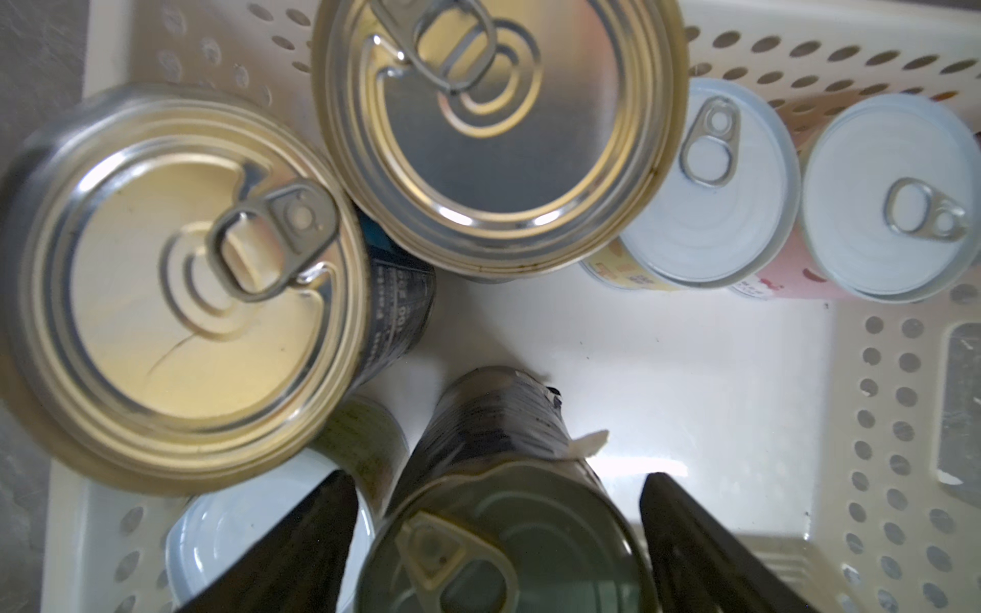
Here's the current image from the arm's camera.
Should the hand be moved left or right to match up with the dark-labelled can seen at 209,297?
left
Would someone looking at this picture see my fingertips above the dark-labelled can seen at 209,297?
no
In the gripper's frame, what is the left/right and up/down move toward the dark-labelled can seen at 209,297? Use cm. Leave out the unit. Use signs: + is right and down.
(-6.8, -5.1)
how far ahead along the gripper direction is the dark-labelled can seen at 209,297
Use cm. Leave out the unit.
1.1
